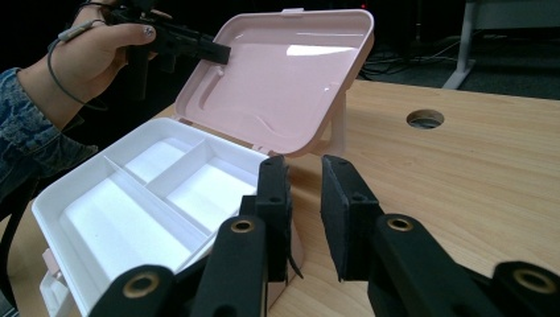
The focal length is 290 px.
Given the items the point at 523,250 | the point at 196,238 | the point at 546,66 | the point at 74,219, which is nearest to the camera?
the point at 196,238

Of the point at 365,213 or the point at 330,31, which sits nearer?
the point at 365,213

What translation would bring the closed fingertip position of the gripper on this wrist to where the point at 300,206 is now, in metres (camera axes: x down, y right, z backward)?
(0.053, 0.017, -0.244)

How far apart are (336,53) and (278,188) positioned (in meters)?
0.25

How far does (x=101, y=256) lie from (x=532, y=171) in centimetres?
43.2

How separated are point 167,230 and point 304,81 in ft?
0.63

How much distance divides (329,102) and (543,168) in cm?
25.2

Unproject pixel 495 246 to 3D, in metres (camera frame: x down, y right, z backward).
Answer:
(0.081, 0.198, -0.261)

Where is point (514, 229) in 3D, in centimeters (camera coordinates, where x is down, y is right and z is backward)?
(6.7, 22.1, -26.8)

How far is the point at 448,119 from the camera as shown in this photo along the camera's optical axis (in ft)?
1.32

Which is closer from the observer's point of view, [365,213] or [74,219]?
[365,213]

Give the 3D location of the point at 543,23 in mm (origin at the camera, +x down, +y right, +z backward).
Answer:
(-599, 1169, -1269)

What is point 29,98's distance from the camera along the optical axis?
11.64 inches

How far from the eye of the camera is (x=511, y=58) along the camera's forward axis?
5.157 ft

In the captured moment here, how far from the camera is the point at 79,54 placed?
0.30 metres

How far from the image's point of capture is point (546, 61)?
57.99 inches

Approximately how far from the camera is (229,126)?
318mm

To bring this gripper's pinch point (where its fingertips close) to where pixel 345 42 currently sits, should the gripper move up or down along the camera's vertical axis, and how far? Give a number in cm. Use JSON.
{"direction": "up", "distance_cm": 12.5}

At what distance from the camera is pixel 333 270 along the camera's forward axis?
0.28 metres

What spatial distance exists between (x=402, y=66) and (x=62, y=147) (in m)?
1.91

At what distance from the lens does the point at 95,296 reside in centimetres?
18.7

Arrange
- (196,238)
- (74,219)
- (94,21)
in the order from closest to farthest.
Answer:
(196,238), (74,219), (94,21)

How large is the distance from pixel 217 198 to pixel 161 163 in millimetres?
107

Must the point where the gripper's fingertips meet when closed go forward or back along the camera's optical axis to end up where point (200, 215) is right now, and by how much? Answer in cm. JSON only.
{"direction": "forward", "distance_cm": 12.6}

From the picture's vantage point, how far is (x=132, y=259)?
223mm

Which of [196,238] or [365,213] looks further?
[196,238]

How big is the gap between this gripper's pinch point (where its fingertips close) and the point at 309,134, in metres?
0.14
